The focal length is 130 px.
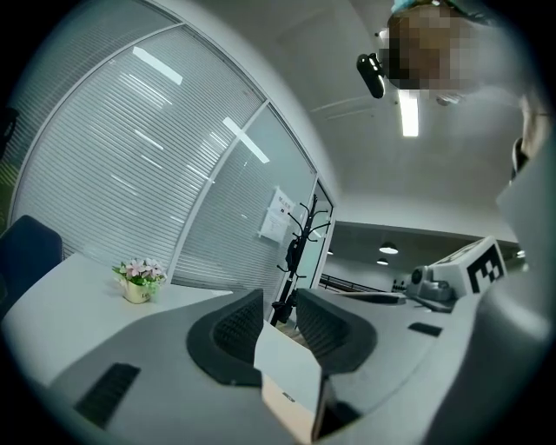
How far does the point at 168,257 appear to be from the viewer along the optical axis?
59.1cm

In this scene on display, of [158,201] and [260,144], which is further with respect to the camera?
[260,144]

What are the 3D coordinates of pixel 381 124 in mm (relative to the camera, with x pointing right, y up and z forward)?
(1727, 1661, 1546)

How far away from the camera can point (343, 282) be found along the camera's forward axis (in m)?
5.412

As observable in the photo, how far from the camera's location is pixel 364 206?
2093mm

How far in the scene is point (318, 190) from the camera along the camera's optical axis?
1.858m

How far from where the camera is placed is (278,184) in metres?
1.174

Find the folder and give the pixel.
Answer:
(290,408)

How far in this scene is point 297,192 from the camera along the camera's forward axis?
1.398 m

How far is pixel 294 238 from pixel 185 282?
3.447 ft

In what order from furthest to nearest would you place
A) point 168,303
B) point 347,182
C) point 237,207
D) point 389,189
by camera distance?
point 347,182 → point 389,189 → point 237,207 → point 168,303

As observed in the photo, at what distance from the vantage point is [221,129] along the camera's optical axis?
71.8 cm

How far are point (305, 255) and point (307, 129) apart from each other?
1.696 metres

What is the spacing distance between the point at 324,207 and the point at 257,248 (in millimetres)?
1436

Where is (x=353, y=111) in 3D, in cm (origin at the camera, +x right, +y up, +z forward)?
(104.3, 157.3, 136.1)

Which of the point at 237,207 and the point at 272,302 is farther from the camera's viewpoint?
the point at 272,302

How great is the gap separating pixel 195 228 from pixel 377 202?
2.589m

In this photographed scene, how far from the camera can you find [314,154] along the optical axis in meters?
1.576
